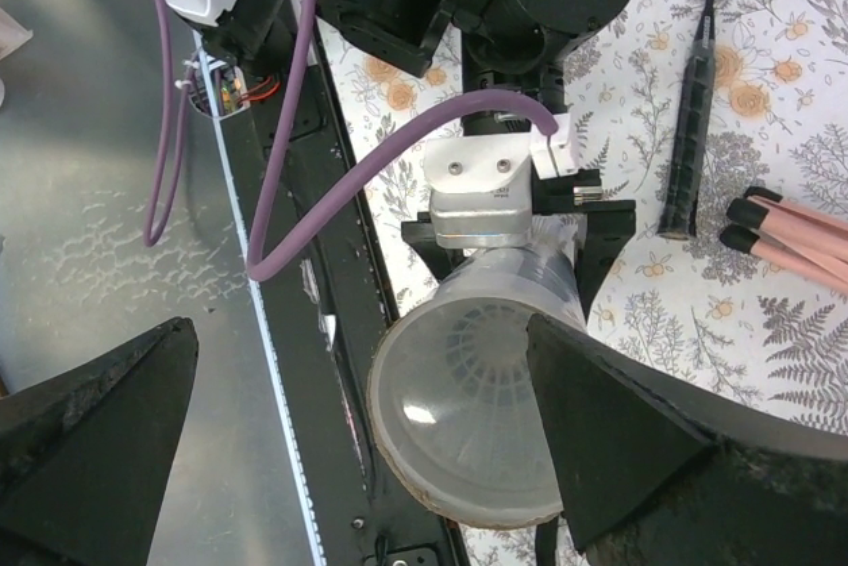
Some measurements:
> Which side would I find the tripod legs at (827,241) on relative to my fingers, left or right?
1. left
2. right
2. right
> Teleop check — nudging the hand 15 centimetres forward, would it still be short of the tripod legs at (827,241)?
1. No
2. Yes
2. Yes
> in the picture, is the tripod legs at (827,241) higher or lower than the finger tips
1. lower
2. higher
2. higher
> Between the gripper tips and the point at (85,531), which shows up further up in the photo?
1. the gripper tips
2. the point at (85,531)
1. the gripper tips
